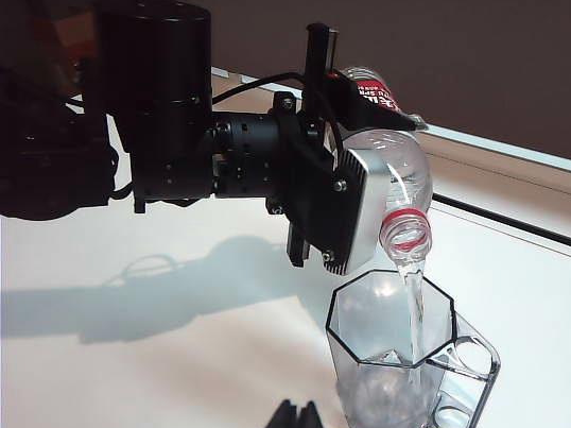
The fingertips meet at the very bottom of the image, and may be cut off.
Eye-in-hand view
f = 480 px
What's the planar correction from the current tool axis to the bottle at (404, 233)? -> right 4.0 cm and down 6.7 cm
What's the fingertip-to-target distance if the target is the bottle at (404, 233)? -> approximately 19.9 cm
